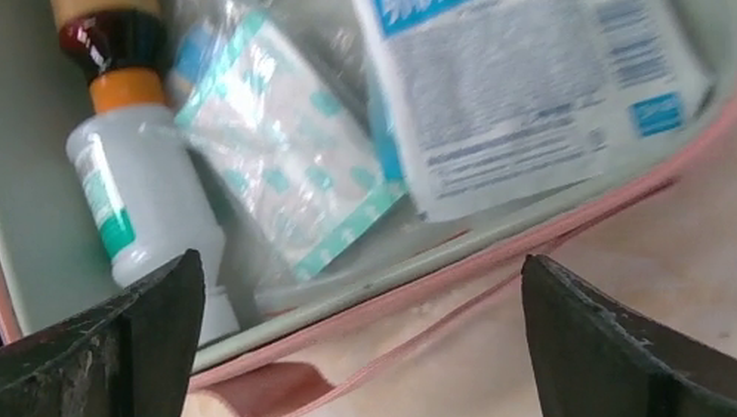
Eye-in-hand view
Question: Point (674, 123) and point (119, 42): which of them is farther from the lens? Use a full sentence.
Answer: Checking point (674, 123) against point (119, 42), the farther from the camera turns out to be point (119, 42).

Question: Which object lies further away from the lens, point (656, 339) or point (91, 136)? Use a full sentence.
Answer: Comparing point (91, 136) and point (656, 339), the more distant object is point (91, 136).

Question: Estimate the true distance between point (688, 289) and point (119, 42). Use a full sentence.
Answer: Going straight from point (688, 289) to point (119, 42) covers 23.5cm.

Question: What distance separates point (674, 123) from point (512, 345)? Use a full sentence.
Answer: Between point (674, 123) and point (512, 345), the distance is 9.9cm.

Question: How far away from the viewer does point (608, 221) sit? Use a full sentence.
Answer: Point (608, 221) has a depth from the camera of 22.3cm.

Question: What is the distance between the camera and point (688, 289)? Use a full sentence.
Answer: The picture puts point (688, 289) at a depth of 21.3cm.

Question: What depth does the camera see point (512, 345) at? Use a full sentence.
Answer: From the lens, point (512, 345) is about 23.8cm away.

